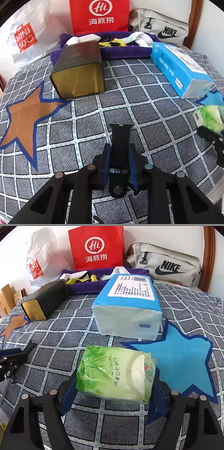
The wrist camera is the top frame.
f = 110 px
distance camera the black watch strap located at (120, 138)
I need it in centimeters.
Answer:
I'd estimate 12.7 cm.
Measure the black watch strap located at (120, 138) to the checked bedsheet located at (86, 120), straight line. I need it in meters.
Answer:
Straight line: 0.055 m.
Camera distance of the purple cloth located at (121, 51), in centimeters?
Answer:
Approximately 23.4 cm.
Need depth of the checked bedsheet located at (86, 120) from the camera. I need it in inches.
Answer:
Maybe 5.9 in.
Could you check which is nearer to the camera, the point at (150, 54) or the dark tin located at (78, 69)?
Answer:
Closer: the dark tin located at (78, 69)
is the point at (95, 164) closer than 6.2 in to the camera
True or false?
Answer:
True
